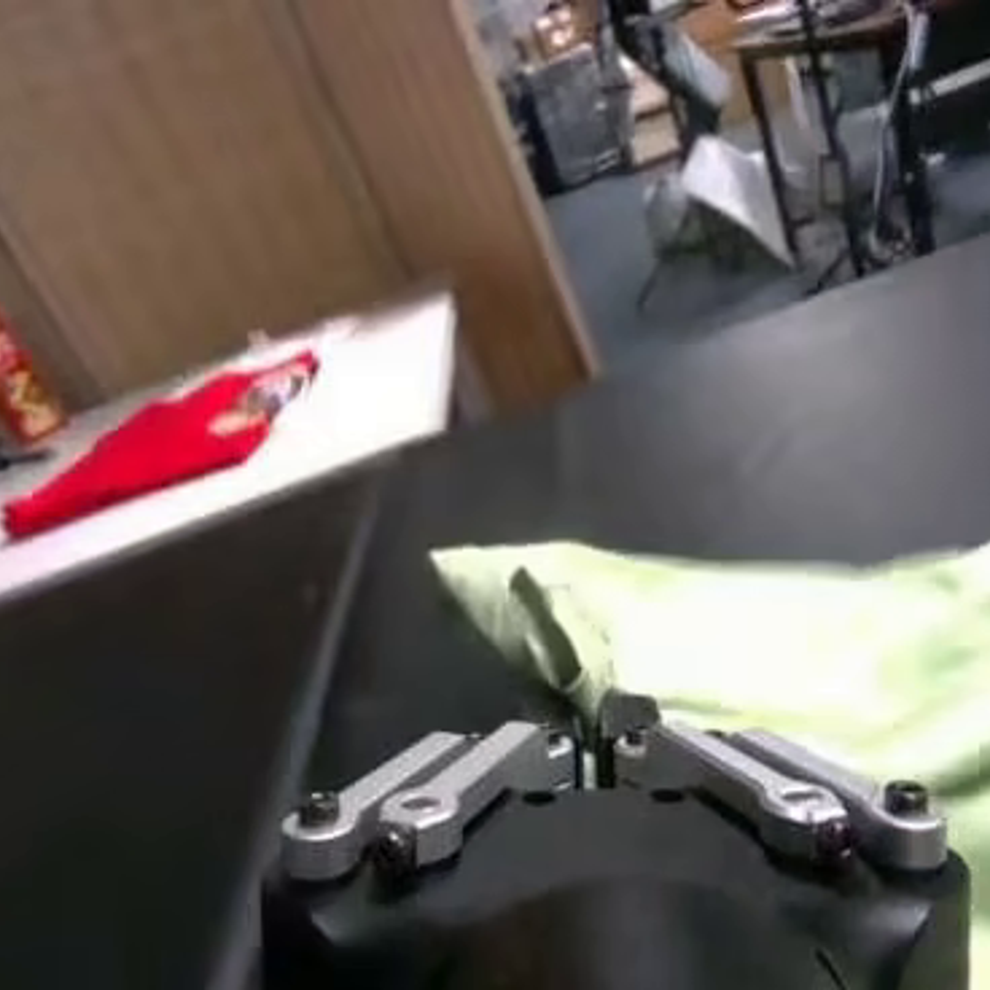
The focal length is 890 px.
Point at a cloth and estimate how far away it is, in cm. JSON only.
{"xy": [192, 434], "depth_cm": 79.1}
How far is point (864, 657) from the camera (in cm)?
28.5
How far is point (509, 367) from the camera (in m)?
1.16
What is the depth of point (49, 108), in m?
1.17
